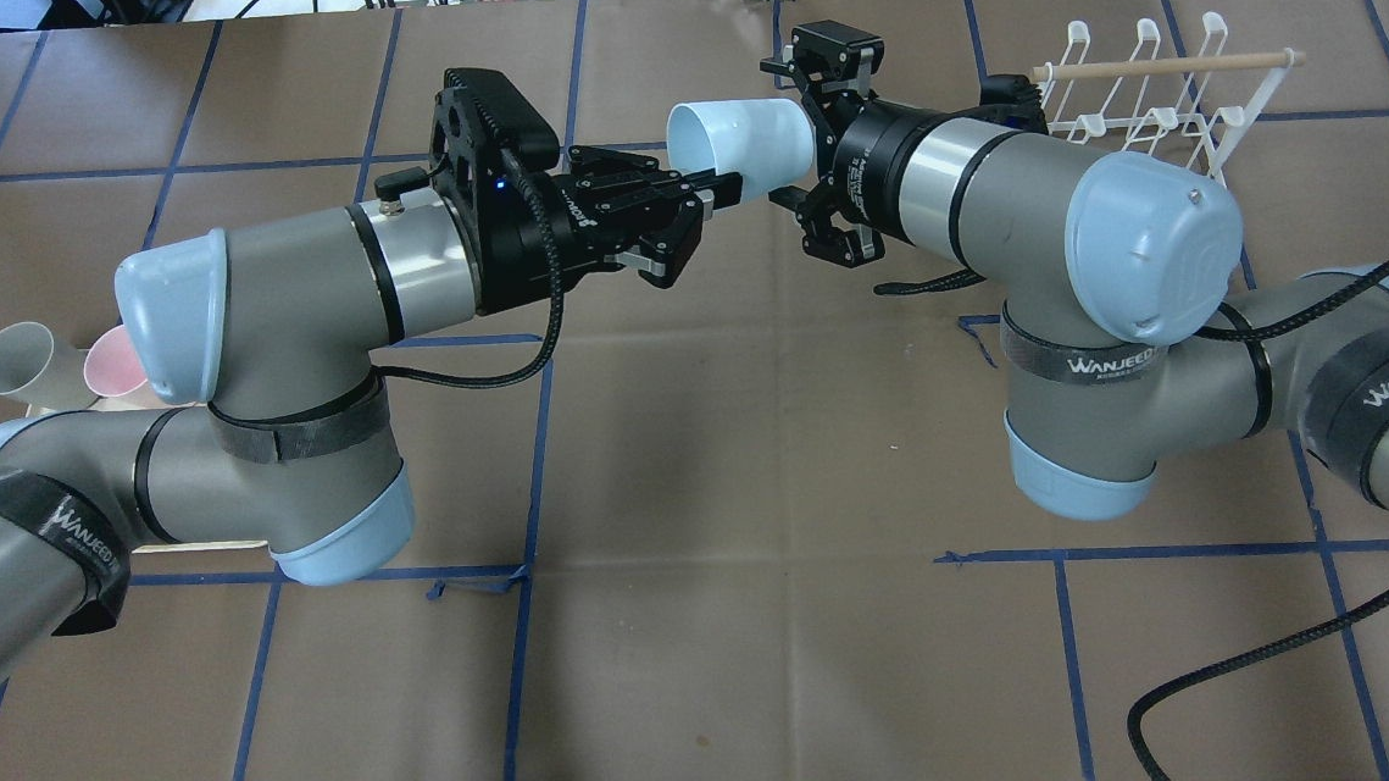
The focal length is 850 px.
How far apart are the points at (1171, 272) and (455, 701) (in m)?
0.690
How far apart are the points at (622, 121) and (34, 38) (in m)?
0.825
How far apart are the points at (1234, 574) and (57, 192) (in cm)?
134.2
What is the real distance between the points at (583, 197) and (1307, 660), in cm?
71.3
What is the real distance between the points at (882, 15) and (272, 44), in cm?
77.6
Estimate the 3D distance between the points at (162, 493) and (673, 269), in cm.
28.8
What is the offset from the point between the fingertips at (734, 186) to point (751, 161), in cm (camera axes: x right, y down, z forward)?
1.1, -1.6, 0.1
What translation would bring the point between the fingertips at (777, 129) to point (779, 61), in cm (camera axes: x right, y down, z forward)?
0.1, -3.5, -4.0
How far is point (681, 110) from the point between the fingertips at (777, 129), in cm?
7.0
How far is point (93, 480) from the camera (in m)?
0.432
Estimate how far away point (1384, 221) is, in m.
0.901
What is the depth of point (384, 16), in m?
1.103
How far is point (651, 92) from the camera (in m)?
1.029
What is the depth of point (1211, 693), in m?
0.725
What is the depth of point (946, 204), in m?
0.422
